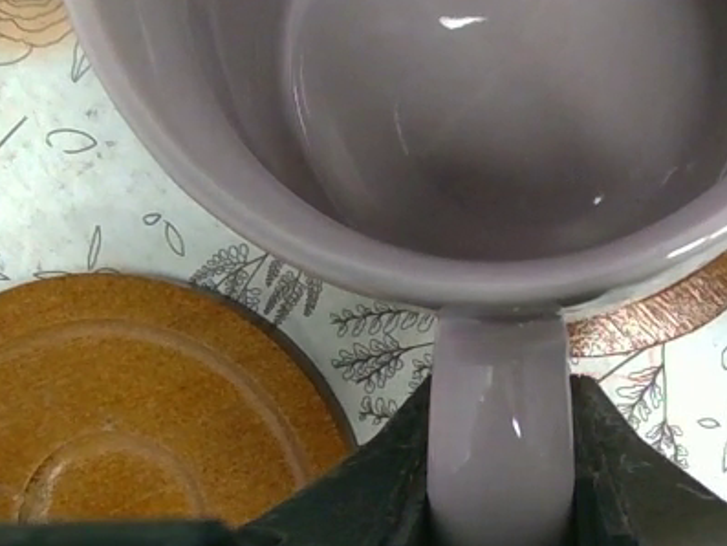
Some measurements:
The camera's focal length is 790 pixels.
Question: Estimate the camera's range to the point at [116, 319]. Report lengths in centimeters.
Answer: It's about 18 centimeters away.

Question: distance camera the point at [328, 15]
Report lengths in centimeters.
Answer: Somewhere near 16 centimeters.

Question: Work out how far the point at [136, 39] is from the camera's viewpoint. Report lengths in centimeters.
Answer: Close to 9 centimeters.

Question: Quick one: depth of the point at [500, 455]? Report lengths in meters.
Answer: 0.09 meters, roughly.

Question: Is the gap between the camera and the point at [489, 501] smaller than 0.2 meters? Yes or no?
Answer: Yes

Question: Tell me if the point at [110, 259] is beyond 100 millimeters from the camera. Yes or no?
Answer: Yes

